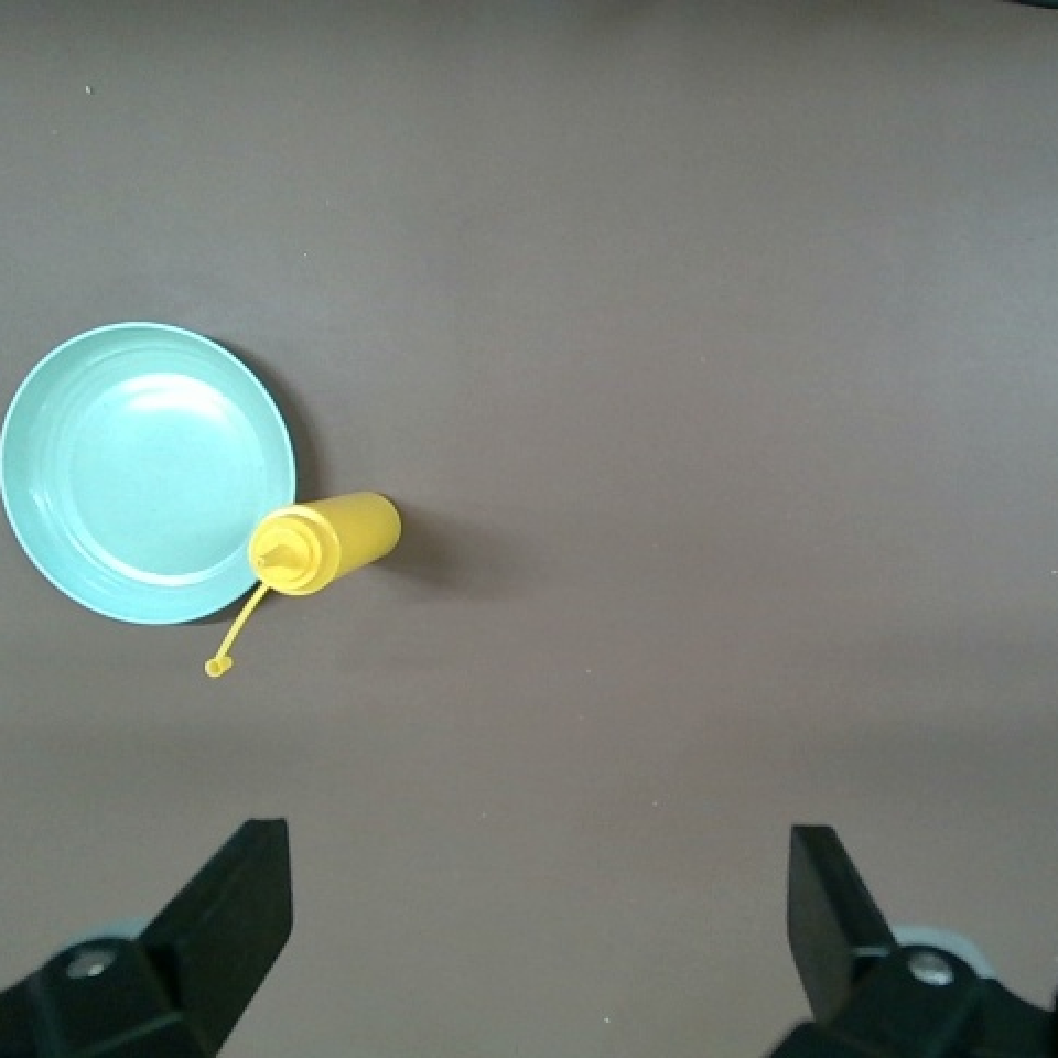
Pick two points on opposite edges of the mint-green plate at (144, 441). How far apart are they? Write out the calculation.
Actual size ≈ 20.0 cm
Opposite edges: (80, 602), (205, 339)
Apparent size = sqrt((205 - 80)^2 + (602 - 339)^2) = 291 px
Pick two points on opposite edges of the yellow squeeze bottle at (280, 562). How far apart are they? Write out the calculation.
Actual size ≈ 4.2 cm
Opposite edges: (256, 528), (304, 594)
Apparent size = sqrt((304 - 256)^2 + (594 - 528)^2) = 82 px
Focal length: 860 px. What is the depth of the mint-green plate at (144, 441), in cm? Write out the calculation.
Depth = focal length * actual size / apparent size = 860 * 20.0 / 291 = 59.1 cm
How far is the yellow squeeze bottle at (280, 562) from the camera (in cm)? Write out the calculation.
Depth = focal length * actual size / apparent size = 860 * 4.2 / 82 = 44.0 cm
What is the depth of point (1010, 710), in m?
0.59
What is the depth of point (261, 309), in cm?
56.9
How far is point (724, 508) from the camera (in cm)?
57.5
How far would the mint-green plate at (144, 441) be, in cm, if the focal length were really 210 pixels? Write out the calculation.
Depth = focal length * actual size / apparent size = 210 * 20.0 / 291 = 14.4 cm
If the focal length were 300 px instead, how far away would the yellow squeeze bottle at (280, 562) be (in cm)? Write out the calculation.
Depth = focal length * actual size / apparent size = 300 * 4.2 / 82 = 15.4 cm
